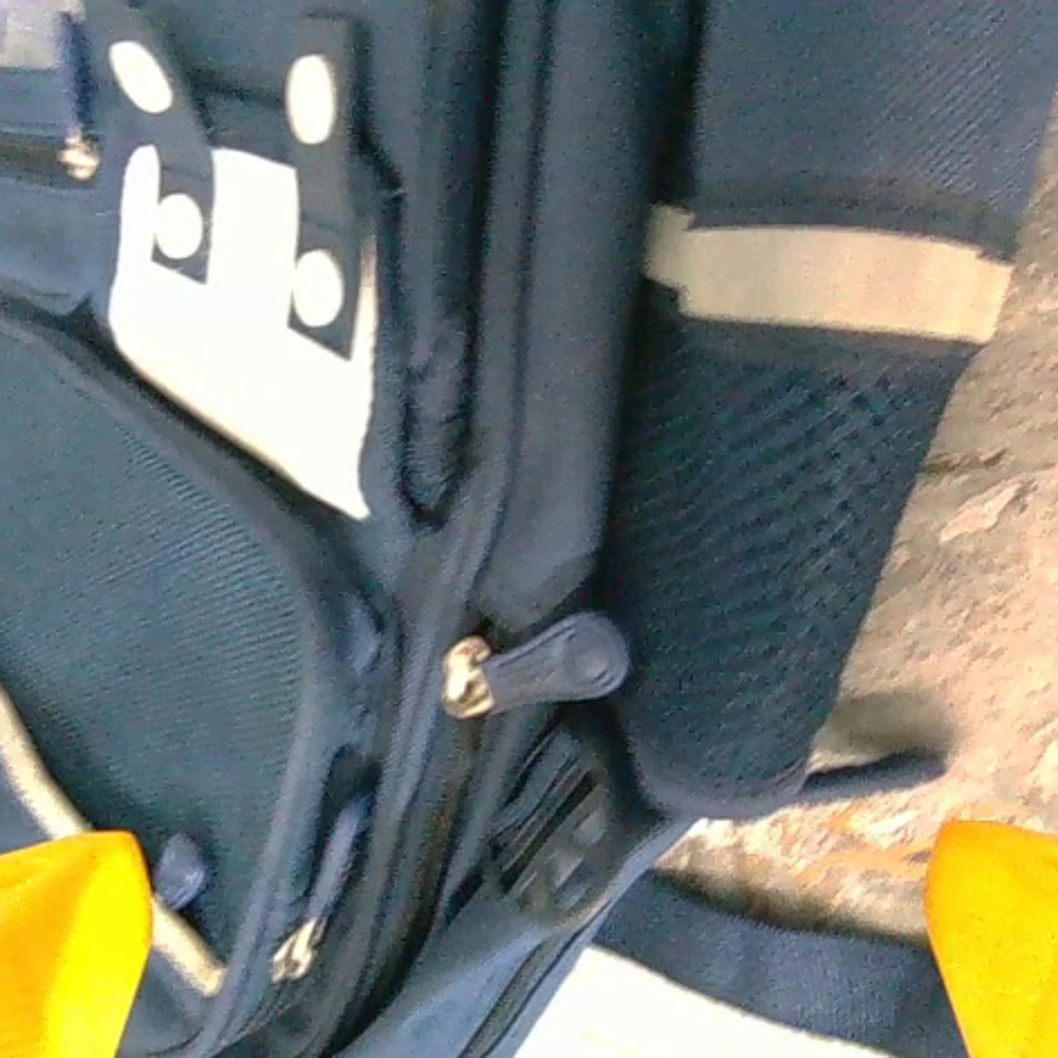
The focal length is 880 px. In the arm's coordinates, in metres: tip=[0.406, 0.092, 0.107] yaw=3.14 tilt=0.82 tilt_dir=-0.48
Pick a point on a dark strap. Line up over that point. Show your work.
Dark strap: at (873, 991)
Where the gripper would land: (746, 763)
Error right in the image ≈ 0.000 m
Error up in the image ≈ -0.059 m
Image right, in the arm's axes = (cos(yaw), sin(yaw)) = (cos(3.14), sin(3.14)) = (-1.000, 0.002)
Image up, in the arm's axes = (-sin(yaw), cos(yaw)) = (-0.002, -1.000)
Move = error right × image right + error up × image up = 0.000 × (-1.000, 0.002) + (-0.059) × (-0.002, -1.000) = (0.000, 0.059) m
Goal = tip + move = (0.406, 0.092) + (0.000, 0.059) = (0.406, 0.151) m
Distance to move = √(0.000² + 0.059²) = 0.059 m
Lined up before the move (within 0.02 m)? 0.059 ≥ 0.02, so no
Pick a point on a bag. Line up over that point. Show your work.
Bag: at (379, 554)
Where the gripper would land: (746, 763)
Error right in the image ≈ -0.081 m
Error up in the image ≈ 0.025 m
Image right, in the arm's axes = (cos(yaw), sin(yaw)) = (cos(3.14), sin(3.14)) = (-1.000, 0.002)
Image up, in the arm's axes = (-sin(yaw), cos(yaw)) = (-0.002, -1.000)
Move = error right × image right + error up × image up = -0.081 × (-1.000, 0.002) + 0.025 × (-0.002, -1.000) = (0.081, -0.025) m
Goal = tip + move = (0.406, 0.092) + (0.081, -0.025) = (0.487, 0.067) m
Distance to move = √(0.081² + (-0.025)²) = 0.085 m
Lined up before the move (within 0.02 m)? 0.085 ≥ 0.02, so no
